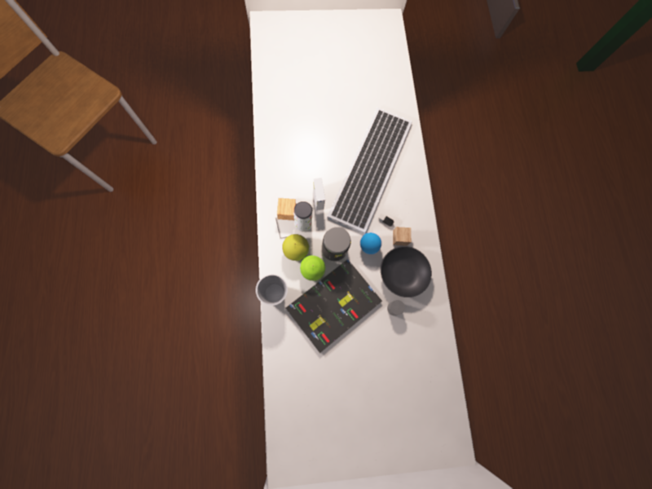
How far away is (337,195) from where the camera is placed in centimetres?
113.2

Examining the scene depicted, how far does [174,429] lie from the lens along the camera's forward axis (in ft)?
5.904

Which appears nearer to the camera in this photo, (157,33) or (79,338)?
(79,338)

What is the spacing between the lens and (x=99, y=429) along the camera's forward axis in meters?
1.781

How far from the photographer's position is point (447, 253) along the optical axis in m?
2.109

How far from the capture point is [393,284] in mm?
1077

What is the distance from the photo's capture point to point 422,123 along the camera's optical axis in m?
2.316

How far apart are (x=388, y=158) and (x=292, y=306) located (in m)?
0.571

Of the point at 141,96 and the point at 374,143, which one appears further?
the point at 141,96

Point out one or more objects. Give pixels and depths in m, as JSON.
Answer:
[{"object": "keyboard", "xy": [369, 170], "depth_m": 1.160}, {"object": "block", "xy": [285, 209], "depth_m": 1.070}, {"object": "cup", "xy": [271, 289], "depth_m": 1.057}, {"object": "cylinder", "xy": [396, 307], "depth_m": 1.024}]

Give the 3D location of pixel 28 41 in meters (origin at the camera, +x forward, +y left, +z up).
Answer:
(1.631, 1.364, 0.931)

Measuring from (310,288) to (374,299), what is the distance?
194 millimetres

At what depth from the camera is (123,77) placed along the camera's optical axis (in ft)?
7.473

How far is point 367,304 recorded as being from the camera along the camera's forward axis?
1.054 meters

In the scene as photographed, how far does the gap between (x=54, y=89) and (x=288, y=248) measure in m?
1.584

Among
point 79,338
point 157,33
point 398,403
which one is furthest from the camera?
point 157,33

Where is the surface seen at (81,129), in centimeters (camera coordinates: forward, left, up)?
(167.5, 115.2, 53.9)

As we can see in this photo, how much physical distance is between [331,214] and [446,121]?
160.9 centimetres
